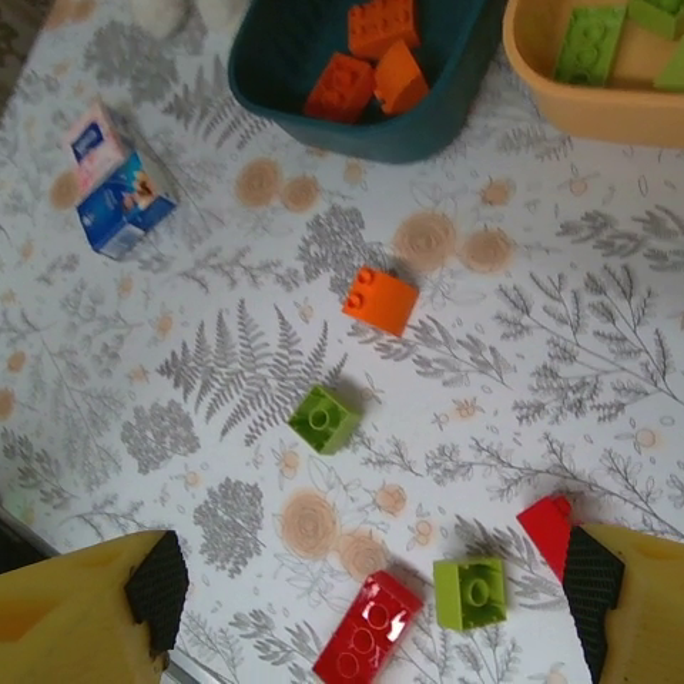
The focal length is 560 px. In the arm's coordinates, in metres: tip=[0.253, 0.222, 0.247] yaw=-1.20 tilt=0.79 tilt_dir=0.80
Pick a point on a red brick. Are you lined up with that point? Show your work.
Red brick: pixel (546, 520)
Spot straight below the gripper: (533, 511)
Offset right in the picture ≈ 0.006 m
Offset up in the picture ≈ -0.004 m
Picture right, in the arm's axes = (cos(yaw), sin(yaw)) = (cos(-1.20), sin(-1.20)) = (0.362, -0.932)
Picture up, in the arm's axes = (-sin(yaw), cos(yaw)) = (0.932, 0.362)
Move = offset right · picture right + offset up · picture up = 0.006 · (0.362, -0.932) + (-0.004) · (0.932, 0.362) = (-0.002, -0.007) m
Goal = tip + move = (0.253, 0.222) + (-0.002, -0.007) = (0.251, 0.215) m
Distance to move = √((-0.002)² + (-0.007)²) = 0.007 m
Lined up (within 0.02 m)? 0.007 < 0.02, so yes
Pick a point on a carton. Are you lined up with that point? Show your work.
Carton: pixel (120, 184)
Spot straight below the gripper: (533, 511)
Offset right in the picture ≈ -0.295 m
Offset up in the picture ≈ 0.251 m
Picture right, in the arm's axes = (cos(yaw), sin(yaw)) = (cos(-1.20), sin(-1.20)) = (0.362, -0.932)
Picture up, in the arm's axes = (-sin(yaw), cos(yaw)) = (0.932, 0.362)
Move = offset right · picture right + offset up · picture up = -0.295 · (0.362, -0.932) + 0.251 · (0.932, 0.362) = (0.127, 0.366) m
Goal = tip + move = (0.253, 0.222) + (0.127, 0.366) = (0.380, 0.588) m
Distance to move = √(0.127² + 0.366²) = 0.387 m
Lined up (within 0.02 m)? 0.387 ≥ 0.02, so no
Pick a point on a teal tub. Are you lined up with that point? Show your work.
Teal tub: pixel (458, 100)
Spot straight below the gripper: (533, 511)
Offset right in the picture ≈ -0.019 m
Offset up in the picture ≈ 0.235 m
Picture right, in the arm's axes = (cos(yaw), sin(yaw)) = (cos(-1.20), sin(-1.20)) = (0.362, -0.932)
Picture up, in the arm's axes = (-sin(yaw), cos(yaw)) = (0.932, 0.362)
Move = offset right · picture right + offset up · picture up = -0.019 · (0.362, -0.932) + 0.235 · (0.932, 0.362) = (0.212, 0.103) m
Goal = tip + move = (0.253, 0.222) + (0.212, 0.103) = (0.465, 0.325) m
Distance to move = √(0.212² + 0.103²) = 0.236 m
Lined up (within 0.02 m)? 0.236 ≥ 0.02, so no
